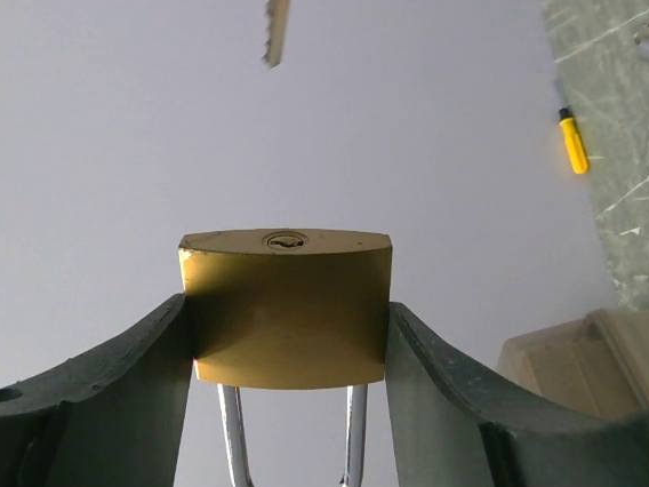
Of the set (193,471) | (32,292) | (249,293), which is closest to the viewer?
(249,293)

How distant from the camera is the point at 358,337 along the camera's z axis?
132mm

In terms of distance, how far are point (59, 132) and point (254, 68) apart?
12.56 inches

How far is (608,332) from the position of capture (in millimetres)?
490

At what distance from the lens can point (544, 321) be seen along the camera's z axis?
0.697m

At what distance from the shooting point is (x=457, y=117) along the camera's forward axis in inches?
29.35

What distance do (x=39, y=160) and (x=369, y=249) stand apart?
78.4 cm

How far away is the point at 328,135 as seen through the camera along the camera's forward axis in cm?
75.1

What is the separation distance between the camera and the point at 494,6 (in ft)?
2.515

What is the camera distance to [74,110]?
0.763m

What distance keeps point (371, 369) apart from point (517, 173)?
2.185 feet

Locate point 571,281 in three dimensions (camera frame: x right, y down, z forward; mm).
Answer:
(351, 54, 703)

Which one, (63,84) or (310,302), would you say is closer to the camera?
(310,302)

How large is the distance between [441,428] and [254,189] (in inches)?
26.85

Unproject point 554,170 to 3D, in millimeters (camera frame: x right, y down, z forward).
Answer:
(337, -106, 727)

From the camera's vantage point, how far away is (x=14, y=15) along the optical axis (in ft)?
2.587

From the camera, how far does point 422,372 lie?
93 millimetres

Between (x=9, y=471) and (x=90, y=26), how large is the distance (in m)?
0.885

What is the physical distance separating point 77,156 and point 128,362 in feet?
2.509

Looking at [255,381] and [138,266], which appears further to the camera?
[138,266]

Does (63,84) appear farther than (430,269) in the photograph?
Yes

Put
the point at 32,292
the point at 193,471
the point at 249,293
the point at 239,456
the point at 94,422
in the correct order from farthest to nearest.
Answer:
the point at 32,292 > the point at 193,471 > the point at 239,456 > the point at 249,293 > the point at 94,422

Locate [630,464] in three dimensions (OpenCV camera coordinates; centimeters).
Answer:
(2.4, 1.7, 3.9)
